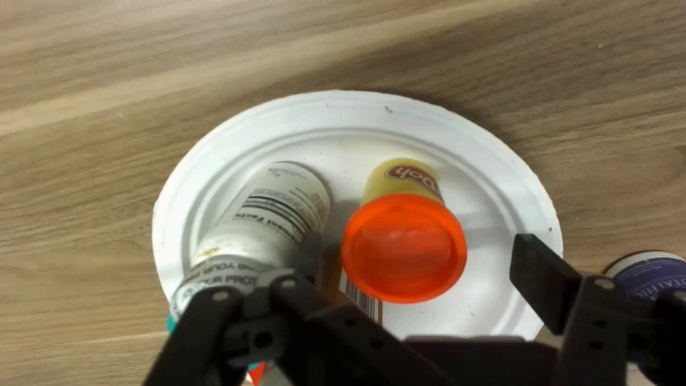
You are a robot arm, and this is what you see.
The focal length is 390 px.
In the wrist camera image, does the purple label need to be moved right or left to be at the plate seen at [336, 130]?
Options: left | right
left
The orange lid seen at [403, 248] stays put; if you carried the purple label there, would you move it right or left across the image?
Options: left | right
left
Is the orange lid under 1.2 inches wide?
Options: No | Yes
No
In the image, should the plate seen at [336, 130] move up or down to reach the orange lid?
Options: up | down
down
Down or up in the picture: which way must the plate seen at [336, 130] go to end up at the purple label?
Options: down | up
down
